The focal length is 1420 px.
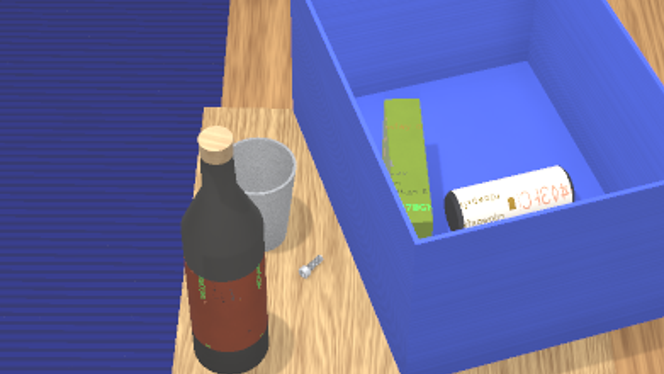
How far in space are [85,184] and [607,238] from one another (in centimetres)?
165.1

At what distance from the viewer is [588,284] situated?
1.39 m

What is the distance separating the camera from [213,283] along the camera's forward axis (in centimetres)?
131.5

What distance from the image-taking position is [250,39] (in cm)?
175.4

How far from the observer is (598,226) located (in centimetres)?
131.8

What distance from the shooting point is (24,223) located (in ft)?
9.00

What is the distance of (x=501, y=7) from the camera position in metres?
1.64

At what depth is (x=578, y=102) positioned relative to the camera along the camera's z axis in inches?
62.86

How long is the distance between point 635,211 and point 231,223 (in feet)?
1.23

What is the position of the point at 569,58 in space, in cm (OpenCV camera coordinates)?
(26.7, -14.4, 159.1)

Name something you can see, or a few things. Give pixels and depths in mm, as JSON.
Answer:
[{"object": "cup", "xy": [265, 174], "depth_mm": 1523}, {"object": "bottle", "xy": [225, 264], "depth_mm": 1294}, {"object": "can", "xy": [508, 198], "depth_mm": 1511}]

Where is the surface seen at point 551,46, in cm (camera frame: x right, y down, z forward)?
(25.4, -16.2, 163.7)

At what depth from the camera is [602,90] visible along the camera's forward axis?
5.000 feet
